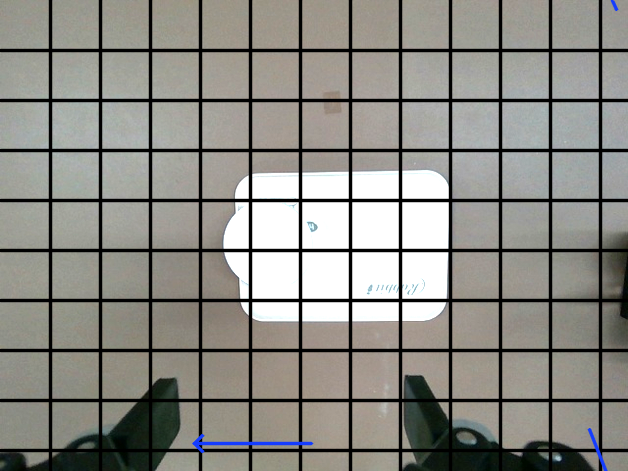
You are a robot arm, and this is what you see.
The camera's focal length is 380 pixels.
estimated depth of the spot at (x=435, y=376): 23 inches.
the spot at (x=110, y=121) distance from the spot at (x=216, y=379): 17 inches.
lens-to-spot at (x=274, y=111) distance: 21 inches.
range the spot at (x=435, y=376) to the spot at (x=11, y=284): 27 inches.
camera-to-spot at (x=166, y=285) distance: 23 inches.
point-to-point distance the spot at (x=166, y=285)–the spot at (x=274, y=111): 12 inches.
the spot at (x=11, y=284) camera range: 23 inches.
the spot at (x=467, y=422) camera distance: 23 inches.
